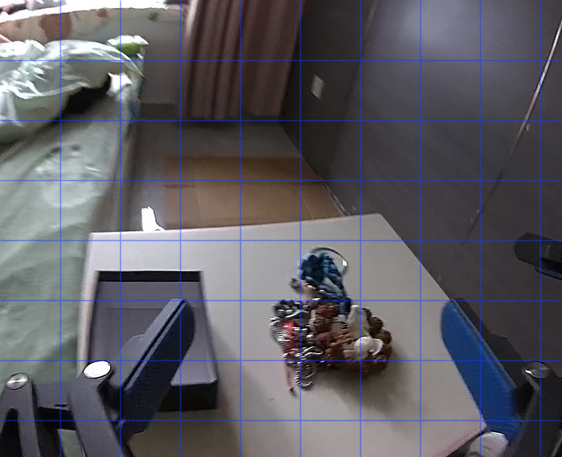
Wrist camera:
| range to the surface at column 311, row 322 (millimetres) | 324 |
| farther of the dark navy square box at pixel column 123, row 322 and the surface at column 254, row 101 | surface at column 254, row 101 |
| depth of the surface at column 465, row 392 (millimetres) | 282 |
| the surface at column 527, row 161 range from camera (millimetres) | 545 |
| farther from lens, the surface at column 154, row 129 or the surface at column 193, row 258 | surface at column 154, row 129 |
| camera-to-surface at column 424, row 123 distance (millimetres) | 840 |
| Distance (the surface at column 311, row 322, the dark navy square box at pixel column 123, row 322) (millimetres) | 185 |
